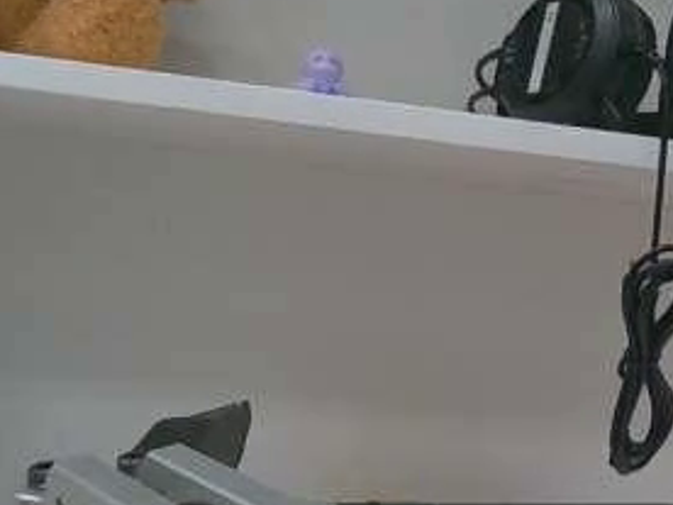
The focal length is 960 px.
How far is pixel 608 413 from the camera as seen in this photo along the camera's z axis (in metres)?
0.756

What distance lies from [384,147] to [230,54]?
8.80 inches

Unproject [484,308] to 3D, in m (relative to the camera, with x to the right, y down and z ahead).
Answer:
(0.118, 0.044, 0.753)

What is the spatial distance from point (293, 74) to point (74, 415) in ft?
1.010

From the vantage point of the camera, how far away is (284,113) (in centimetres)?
51.3

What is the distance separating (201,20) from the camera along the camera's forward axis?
2.445 feet

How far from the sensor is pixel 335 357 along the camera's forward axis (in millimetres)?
750

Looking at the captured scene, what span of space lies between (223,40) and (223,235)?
15.1 cm

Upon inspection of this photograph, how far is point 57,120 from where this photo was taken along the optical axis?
653 millimetres

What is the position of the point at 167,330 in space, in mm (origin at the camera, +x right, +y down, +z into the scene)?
(-126, 58, 747)

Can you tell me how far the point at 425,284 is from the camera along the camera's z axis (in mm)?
751

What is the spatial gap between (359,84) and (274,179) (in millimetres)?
100

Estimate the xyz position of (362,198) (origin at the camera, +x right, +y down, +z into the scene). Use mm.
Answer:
(22, -43, 749)

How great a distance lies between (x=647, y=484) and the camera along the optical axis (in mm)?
758

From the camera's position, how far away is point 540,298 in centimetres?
75.4

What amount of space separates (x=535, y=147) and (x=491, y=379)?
0.939 feet

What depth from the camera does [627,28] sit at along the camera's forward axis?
536 millimetres

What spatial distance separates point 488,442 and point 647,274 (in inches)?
12.30
